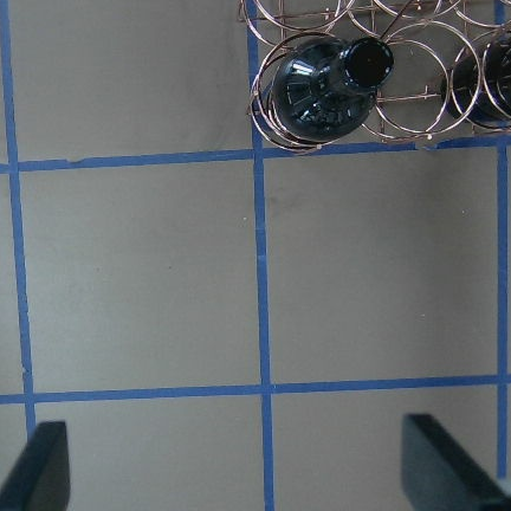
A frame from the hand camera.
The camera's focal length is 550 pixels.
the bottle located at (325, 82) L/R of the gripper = right
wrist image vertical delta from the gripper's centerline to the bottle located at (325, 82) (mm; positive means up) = 131
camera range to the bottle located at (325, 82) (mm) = 336
